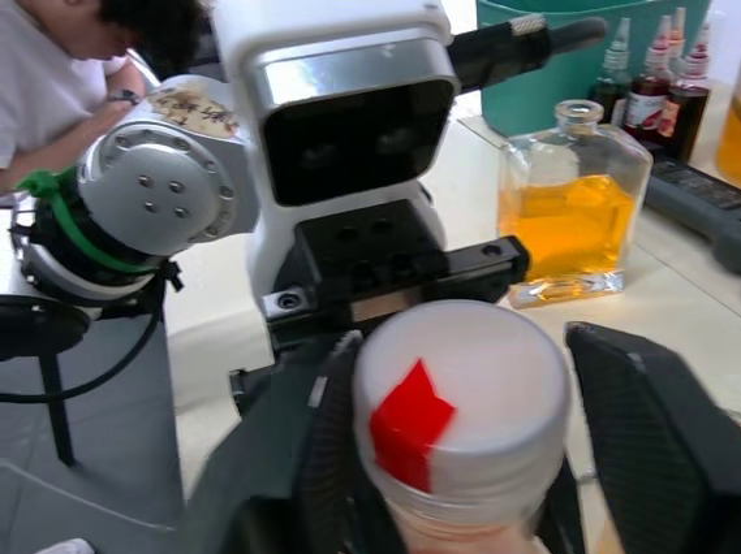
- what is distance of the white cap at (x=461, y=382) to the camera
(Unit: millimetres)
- about 93 millimetres
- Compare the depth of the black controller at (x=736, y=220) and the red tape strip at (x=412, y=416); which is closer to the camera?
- the red tape strip
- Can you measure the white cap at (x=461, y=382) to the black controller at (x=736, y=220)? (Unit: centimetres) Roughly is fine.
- about 40 centimetres
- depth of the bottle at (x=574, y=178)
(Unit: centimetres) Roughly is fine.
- about 35 centimetres
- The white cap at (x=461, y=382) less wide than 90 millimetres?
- yes
